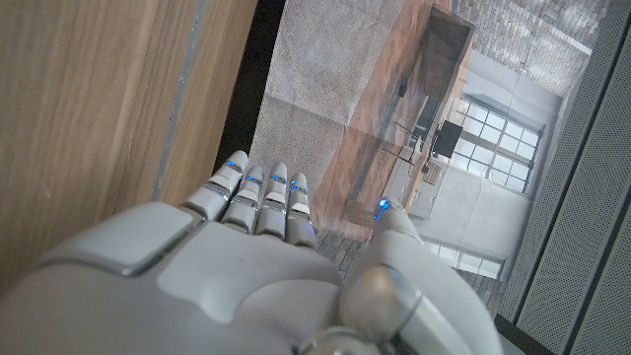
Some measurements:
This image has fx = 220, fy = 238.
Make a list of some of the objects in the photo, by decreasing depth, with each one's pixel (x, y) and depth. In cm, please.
1. grey perforated panel: [434, 173], 55.3 cm
2. wooden panel: [358, 213], 53.5 cm
3. grey perforated panel: [426, 118], 52.9 cm
4. wooden panel: [448, 35], 50.9 cm
5. wooden panel: [221, 41], 33.6 cm

